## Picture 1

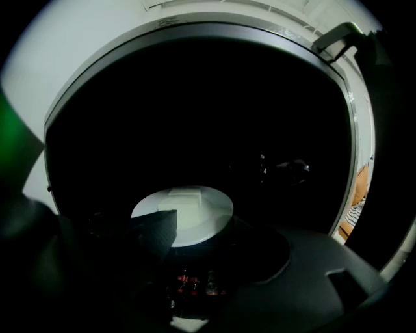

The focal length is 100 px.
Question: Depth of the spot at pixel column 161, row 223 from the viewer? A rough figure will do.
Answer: 64 mm

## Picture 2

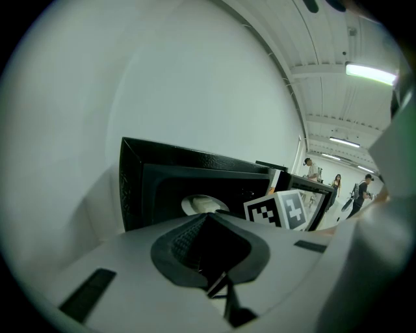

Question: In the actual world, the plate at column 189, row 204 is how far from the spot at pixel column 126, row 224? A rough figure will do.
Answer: 187 mm

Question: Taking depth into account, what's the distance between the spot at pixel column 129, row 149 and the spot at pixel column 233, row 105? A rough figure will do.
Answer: 841 mm

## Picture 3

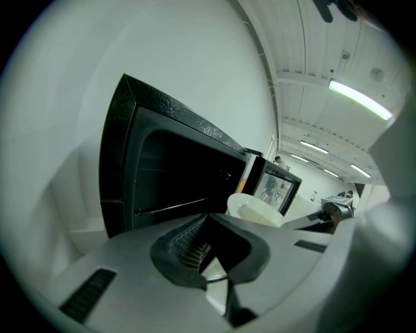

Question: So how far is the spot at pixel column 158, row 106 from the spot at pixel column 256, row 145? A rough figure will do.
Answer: 2064 mm

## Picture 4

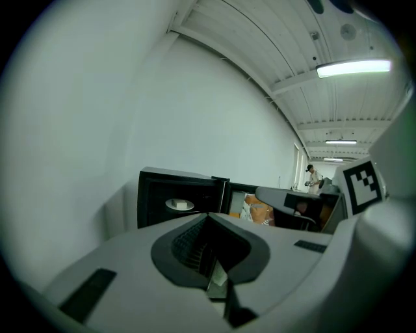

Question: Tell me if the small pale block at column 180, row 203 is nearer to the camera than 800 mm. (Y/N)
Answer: Y

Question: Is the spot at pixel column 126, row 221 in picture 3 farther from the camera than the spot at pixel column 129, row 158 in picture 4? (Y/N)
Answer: N

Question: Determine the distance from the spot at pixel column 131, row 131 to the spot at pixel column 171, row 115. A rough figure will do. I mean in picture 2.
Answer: 230 mm

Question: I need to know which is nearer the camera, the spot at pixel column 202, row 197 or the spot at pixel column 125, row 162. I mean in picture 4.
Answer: the spot at pixel column 202, row 197

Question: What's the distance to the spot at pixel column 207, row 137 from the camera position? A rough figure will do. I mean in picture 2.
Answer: 659 mm

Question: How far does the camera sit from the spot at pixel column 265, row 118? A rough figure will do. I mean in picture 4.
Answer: 1517 mm

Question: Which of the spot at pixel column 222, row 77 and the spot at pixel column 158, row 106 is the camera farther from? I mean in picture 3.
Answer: the spot at pixel column 222, row 77

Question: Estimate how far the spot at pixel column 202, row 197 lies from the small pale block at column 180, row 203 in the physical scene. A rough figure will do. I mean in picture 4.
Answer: 123 mm

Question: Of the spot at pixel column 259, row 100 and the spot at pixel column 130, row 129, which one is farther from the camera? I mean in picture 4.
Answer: the spot at pixel column 259, row 100

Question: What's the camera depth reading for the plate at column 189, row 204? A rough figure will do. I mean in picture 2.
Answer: 260 mm

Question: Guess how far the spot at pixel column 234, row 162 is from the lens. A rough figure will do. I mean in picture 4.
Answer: 1166 mm

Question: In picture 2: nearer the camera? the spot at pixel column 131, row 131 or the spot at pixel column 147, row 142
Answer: the spot at pixel column 147, row 142

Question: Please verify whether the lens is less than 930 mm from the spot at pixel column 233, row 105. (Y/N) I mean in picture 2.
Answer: Y

